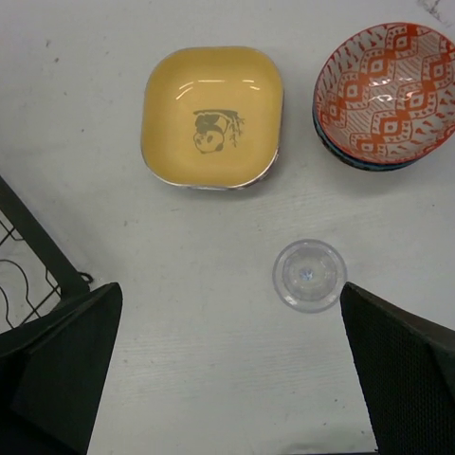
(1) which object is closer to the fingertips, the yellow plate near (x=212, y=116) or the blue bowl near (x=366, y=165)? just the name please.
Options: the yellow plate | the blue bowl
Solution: the blue bowl
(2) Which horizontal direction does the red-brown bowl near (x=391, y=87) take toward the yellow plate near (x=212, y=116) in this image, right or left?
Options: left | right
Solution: left
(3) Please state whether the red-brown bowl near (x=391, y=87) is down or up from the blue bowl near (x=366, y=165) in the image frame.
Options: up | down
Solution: up
